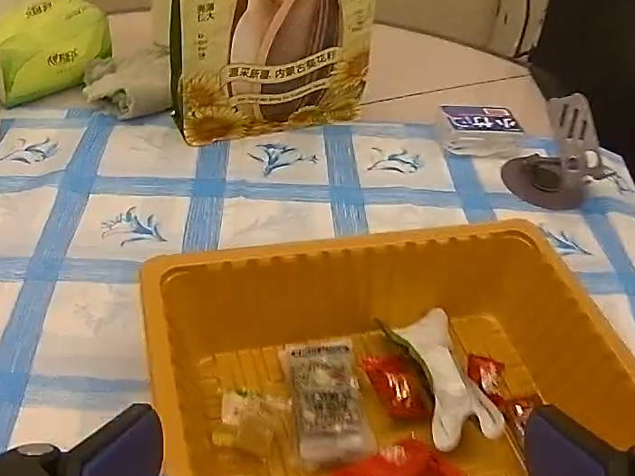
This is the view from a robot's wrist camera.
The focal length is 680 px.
**From the camera's view, the white-and-green packet at column 453, row 380 is on which side of the grey packet at column 326, row 403: left or right?**
Right

**To shift a digital zoom from framing the grey packet at column 326, row 403 to framing the white-and-green packet at column 453, row 380, which horizontal direction must the view pan in the image, right or left?**
Right

**If the two vertical halves of the frame changed places, would the part of the orange plastic tray at column 217, row 303 be found to the left of the centre line?**
No

